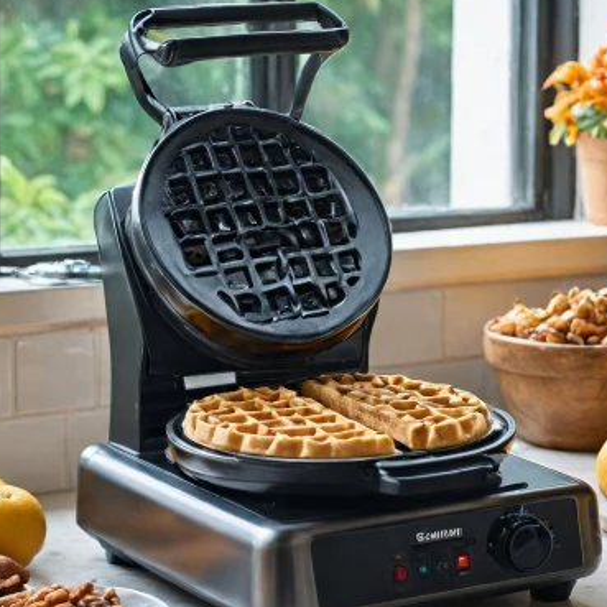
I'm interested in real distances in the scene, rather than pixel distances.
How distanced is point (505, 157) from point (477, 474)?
122 cm

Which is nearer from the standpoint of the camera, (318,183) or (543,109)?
(318,183)

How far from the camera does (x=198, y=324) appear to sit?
1.92 meters

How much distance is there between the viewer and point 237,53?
2055 millimetres

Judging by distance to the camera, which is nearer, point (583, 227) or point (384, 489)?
point (384, 489)

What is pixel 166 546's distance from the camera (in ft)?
6.05

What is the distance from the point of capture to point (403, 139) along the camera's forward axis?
285 centimetres

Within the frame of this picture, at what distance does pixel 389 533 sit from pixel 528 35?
4.53 ft

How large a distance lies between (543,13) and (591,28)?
0.27 feet

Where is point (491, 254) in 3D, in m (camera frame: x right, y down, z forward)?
(0.27, -0.07, 2.62)

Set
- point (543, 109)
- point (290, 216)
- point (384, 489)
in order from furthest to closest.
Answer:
point (543, 109) → point (290, 216) → point (384, 489)

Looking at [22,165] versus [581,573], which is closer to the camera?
[581,573]

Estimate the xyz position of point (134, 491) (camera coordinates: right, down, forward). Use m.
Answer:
(-0.18, 0.19, 1.90)

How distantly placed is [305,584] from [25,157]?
1017mm

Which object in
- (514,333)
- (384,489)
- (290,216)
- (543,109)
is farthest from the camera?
(543,109)

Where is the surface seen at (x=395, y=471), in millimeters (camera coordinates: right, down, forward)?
(88, 160, 1747)

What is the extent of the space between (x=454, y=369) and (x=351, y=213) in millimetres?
606

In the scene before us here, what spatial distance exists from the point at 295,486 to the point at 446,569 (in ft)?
0.55

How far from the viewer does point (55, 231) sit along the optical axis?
99.6 inches

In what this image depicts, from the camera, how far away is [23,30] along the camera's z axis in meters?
2.49

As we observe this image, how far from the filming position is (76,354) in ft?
7.71

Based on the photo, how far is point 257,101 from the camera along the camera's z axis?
2649 mm

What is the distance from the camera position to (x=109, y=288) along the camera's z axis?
79.8 inches
